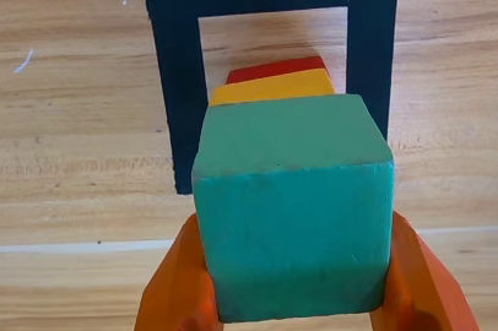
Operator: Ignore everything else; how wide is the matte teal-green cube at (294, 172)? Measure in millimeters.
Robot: 40
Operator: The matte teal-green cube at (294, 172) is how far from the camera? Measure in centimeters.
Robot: 9.5
